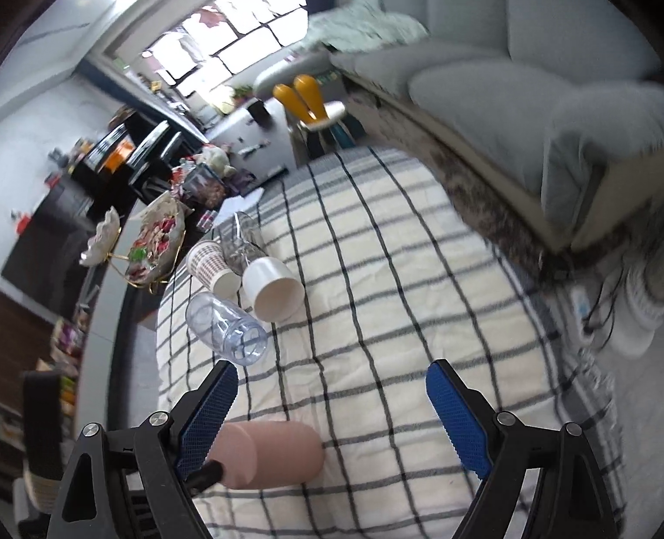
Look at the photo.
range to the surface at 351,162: 45.7 cm.
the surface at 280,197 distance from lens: 49.1 cm.
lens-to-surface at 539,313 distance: 21.0 cm.
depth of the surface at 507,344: 21.3 cm.
